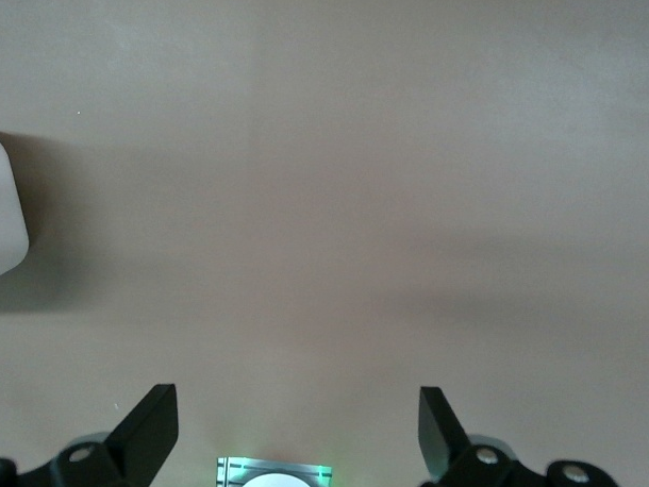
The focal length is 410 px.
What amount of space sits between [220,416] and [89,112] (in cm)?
49.1

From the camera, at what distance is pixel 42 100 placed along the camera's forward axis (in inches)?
21.05

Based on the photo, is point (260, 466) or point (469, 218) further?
point (260, 466)

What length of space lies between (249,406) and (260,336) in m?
0.129

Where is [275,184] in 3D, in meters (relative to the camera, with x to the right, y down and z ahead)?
(-0.067, -0.080, 0.562)

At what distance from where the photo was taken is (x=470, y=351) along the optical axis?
63.0 centimetres

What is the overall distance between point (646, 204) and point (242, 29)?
23.35 inches

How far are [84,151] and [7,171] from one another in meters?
0.100

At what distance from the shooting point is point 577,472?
3.71 inches

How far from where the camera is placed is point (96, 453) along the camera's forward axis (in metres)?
0.107

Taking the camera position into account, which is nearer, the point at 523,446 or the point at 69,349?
the point at 69,349

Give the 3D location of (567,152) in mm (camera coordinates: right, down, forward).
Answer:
(327, -122, 546)

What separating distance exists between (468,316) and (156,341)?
18.73 inches

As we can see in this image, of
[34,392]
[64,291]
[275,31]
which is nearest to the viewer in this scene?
[275,31]

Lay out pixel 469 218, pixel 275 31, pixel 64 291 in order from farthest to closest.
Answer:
pixel 64 291
pixel 469 218
pixel 275 31

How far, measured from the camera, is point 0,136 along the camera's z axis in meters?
0.548

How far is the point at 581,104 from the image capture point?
52.9 centimetres

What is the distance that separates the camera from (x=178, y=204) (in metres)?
0.571

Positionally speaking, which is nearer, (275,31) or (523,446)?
(275,31)

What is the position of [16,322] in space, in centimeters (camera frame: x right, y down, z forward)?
(-46.7, 12.0, 62.4)

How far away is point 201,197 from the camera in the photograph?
0.568 meters

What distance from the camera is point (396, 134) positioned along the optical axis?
542 mm

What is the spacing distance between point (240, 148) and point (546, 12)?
41.8 centimetres
